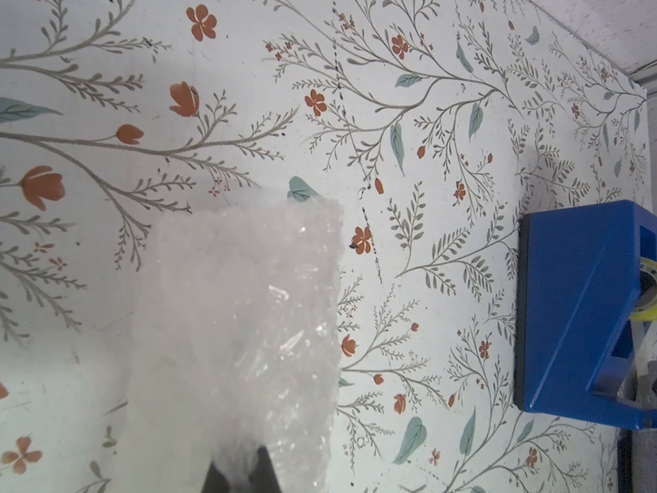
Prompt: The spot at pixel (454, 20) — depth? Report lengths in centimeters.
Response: 28.7

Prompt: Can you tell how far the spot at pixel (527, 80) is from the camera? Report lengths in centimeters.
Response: 34.3

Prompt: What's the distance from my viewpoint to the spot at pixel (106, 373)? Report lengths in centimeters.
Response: 12.4

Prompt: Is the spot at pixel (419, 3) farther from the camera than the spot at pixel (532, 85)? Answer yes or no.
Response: no

